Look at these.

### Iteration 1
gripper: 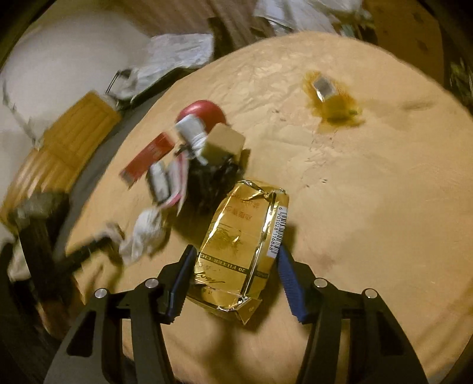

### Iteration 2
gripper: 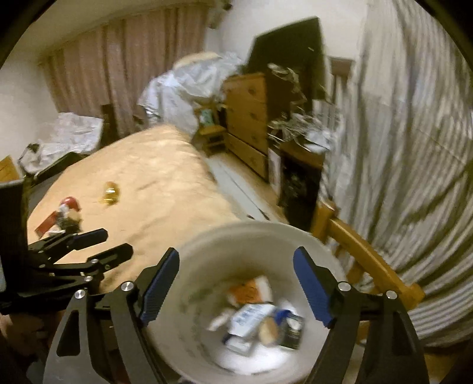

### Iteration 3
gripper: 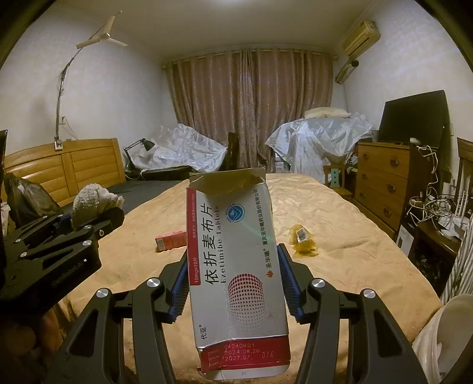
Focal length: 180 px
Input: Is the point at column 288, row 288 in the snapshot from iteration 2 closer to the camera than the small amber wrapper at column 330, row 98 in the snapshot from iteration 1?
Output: no
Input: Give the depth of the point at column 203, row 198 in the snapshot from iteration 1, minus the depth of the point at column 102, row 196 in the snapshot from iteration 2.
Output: -31.2 cm
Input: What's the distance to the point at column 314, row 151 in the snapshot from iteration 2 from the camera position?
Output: about 77.7 cm
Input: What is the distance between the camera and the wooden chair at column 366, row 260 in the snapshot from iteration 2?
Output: about 22.5 cm
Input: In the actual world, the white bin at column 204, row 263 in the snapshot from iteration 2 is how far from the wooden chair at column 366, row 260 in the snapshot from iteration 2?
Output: about 26.6 cm
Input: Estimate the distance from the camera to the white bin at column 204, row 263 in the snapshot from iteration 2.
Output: about 27.5 cm
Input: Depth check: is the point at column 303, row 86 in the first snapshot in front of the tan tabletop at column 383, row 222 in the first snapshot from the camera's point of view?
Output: no
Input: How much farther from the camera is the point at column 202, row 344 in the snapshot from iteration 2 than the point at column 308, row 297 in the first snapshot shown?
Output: 19.4 cm
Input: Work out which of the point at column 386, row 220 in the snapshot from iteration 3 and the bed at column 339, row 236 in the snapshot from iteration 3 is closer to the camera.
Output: the bed at column 339, row 236 in the snapshot from iteration 3
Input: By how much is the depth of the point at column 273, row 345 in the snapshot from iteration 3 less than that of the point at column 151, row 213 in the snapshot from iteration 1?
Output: 13.5 cm
